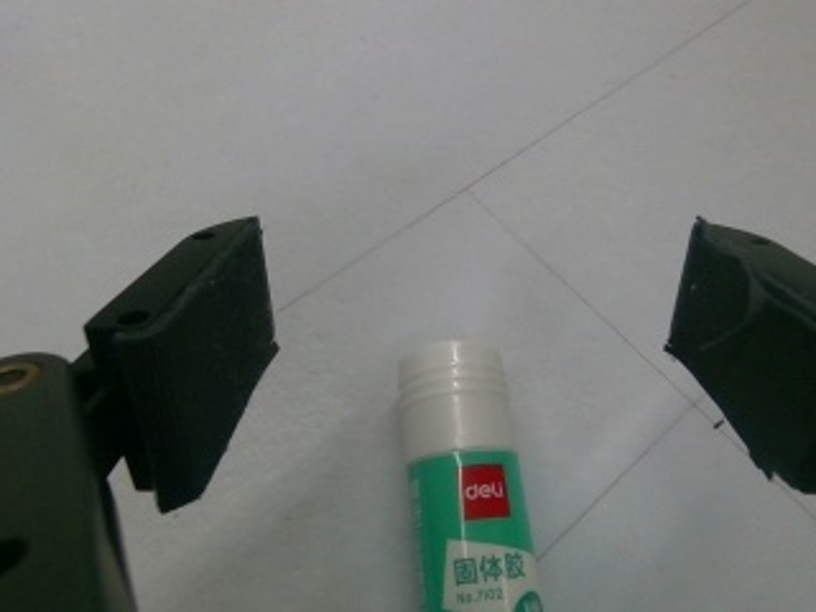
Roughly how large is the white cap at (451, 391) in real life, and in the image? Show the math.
True span ≈ 2.4 cm
Edges: (445, 342), (459, 451)
Span in pixels = √((459 − 445)² + (451 − 342)²) = 110 px
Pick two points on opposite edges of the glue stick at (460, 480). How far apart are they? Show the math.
True span ≈ 2.2 cm
Edges: (412, 486), (519, 473)
Span in pixels = √((519 − 412)² + (486 − 473)²) = 108 px
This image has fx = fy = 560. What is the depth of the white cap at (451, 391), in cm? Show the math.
Depth = focal length × true span ÷ span in pixels = 560 × 2.4 ÷ 110 = 12.2 cm
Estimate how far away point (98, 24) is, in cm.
21.1
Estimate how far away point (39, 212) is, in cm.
16.9
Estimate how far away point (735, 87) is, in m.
0.20
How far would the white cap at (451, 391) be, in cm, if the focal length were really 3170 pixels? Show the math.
Depth = focal length × true span ÷ span in pixels = 3170 × 2.4 ÷ 110 = 69.2 cm
